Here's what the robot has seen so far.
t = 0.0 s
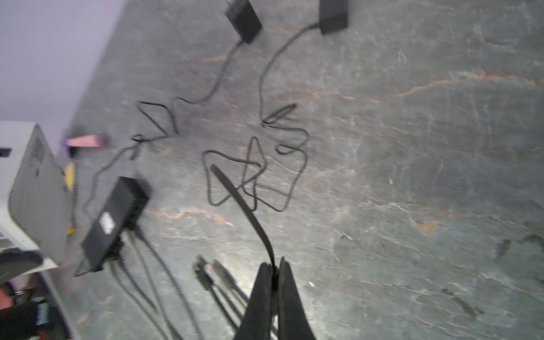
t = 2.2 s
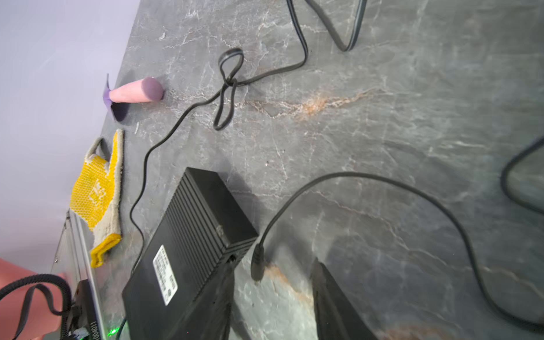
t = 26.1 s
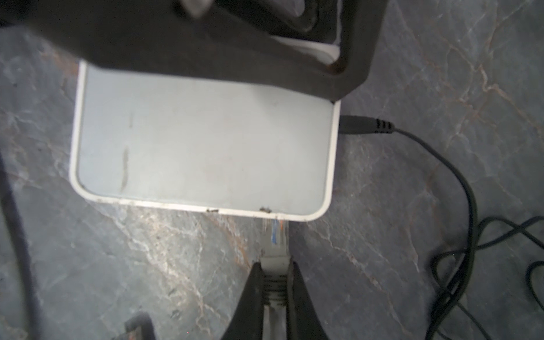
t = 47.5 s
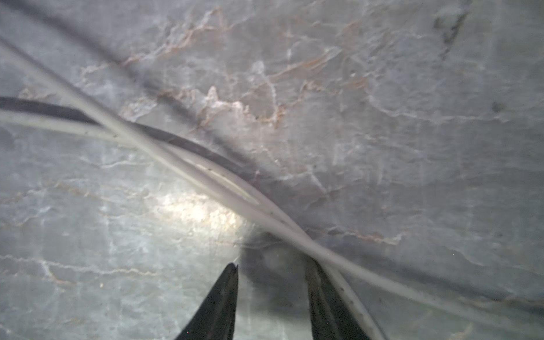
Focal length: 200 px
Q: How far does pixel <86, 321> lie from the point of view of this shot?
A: roughly 12.0 centimeters
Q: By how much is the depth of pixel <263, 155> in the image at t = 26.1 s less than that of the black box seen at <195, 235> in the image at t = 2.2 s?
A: 5.2 centimeters
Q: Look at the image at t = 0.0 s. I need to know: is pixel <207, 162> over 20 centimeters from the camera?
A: yes
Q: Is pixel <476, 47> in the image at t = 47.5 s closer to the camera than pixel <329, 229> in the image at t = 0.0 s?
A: yes
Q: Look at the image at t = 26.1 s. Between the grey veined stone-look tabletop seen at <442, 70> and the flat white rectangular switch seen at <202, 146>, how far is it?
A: roughly 13.3 centimeters
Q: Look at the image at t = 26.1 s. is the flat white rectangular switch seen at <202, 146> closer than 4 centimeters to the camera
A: no
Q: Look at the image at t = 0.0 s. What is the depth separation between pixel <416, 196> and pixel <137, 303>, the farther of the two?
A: roughly 11.7 centimeters
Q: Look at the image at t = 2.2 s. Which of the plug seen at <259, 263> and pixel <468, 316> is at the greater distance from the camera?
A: the plug seen at <259, 263>
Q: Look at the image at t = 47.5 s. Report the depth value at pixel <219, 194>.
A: roughly 9.9 centimeters
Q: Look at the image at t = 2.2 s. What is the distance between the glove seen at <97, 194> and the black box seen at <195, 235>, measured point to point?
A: roughly 29.4 centimeters
